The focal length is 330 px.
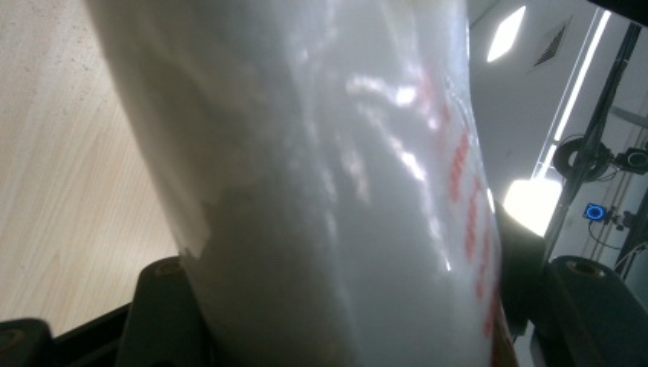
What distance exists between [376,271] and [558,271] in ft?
0.13

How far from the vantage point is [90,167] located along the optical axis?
26.9cm

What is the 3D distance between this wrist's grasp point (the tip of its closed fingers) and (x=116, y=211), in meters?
0.31

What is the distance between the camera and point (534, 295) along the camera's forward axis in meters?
0.07

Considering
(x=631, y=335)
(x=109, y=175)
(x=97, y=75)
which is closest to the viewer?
(x=631, y=335)

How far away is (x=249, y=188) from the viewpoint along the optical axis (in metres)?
0.06

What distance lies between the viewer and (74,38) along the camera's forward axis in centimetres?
20.2

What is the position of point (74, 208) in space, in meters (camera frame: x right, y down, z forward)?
(-0.205, 0.021, 0.272)

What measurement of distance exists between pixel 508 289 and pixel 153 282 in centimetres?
7.7

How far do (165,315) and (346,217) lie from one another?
0.04m

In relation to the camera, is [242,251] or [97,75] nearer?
[242,251]

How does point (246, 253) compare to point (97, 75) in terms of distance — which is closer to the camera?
point (246, 253)

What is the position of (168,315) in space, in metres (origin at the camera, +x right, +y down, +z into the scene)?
(-0.028, 0.024, 0.061)

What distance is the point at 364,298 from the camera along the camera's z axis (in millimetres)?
59

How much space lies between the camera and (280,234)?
0.06 m

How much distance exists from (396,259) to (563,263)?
0.04m

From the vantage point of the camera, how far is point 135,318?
2.35 inches

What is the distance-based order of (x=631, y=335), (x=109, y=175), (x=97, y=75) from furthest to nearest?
(x=109, y=175) → (x=97, y=75) → (x=631, y=335)

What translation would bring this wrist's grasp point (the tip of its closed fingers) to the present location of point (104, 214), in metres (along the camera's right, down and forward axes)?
(-0.216, 0.023, 0.201)

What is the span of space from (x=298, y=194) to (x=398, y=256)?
2.2 cm

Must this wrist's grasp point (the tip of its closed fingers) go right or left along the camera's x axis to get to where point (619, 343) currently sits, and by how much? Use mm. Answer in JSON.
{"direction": "right", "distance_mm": 38}

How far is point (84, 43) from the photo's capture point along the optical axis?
211mm

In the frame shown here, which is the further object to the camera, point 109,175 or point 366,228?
point 109,175

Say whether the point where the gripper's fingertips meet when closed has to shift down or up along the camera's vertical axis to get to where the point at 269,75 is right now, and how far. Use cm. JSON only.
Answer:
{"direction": "up", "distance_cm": 2.3}

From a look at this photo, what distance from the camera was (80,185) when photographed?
0.875 ft

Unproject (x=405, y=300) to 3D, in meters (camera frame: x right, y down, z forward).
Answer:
(0.015, 0.022, 0.061)
